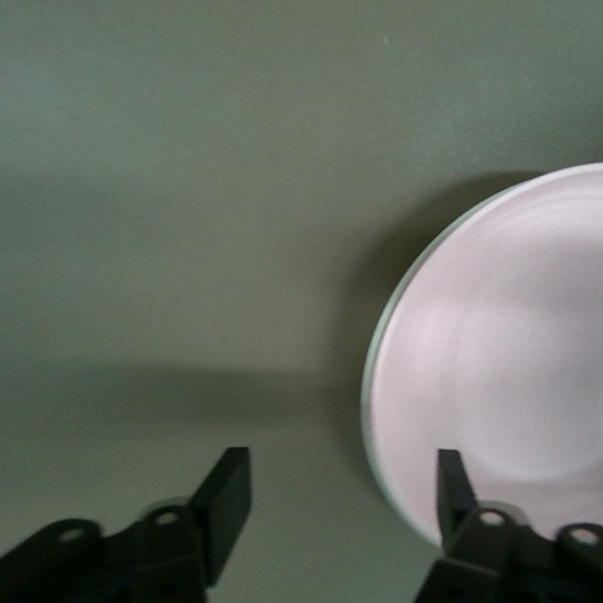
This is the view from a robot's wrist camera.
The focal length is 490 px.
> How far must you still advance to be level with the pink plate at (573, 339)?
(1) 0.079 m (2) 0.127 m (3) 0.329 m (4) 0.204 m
1
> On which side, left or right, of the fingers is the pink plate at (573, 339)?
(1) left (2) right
2
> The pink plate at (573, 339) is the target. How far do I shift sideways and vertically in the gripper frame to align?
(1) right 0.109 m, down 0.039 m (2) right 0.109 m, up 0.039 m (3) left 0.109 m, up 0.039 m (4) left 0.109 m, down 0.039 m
2
